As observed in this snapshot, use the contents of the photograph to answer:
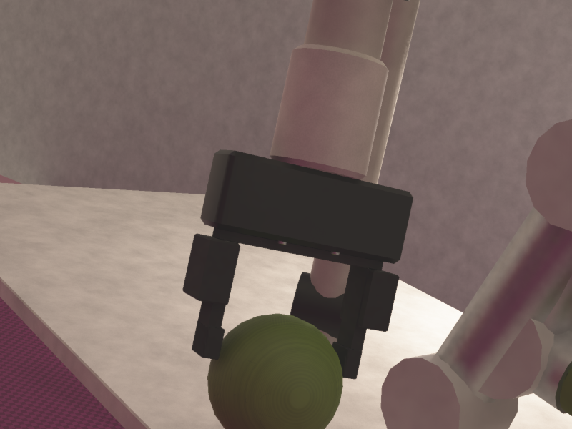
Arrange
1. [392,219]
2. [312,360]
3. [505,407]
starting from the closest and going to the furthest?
1. [312,360]
2. [392,219]
3. [505,407]

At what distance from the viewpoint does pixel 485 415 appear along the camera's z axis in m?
0.912

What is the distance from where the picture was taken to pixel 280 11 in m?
4.351

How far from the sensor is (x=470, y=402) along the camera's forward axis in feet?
2.928

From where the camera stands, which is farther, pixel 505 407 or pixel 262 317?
pixel 505 407

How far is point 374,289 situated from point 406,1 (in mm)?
405

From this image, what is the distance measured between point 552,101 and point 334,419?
9.116 feet

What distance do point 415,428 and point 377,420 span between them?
30.7 cm

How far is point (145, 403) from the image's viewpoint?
44.22 inches

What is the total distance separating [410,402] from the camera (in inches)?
36.28

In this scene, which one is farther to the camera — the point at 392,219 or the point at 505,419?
the point at 505,419

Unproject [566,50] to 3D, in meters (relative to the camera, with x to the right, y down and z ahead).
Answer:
(1.089, -0.637, 3.651)

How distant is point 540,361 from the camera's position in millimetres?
853

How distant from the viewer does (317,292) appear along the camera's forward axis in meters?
0.953

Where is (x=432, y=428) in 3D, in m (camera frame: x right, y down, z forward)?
(0.141, 0.205, 0.902)

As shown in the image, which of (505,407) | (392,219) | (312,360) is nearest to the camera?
(312,360)

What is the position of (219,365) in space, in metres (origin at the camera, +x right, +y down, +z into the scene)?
(-0.037, 0.084, 0.525)

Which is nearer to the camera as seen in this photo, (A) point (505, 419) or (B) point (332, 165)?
(B) point (332, 165)

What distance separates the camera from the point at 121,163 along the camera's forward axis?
4.952 m

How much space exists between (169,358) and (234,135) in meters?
3.323

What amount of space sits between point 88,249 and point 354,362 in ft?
3.907

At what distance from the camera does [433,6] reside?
3.938m
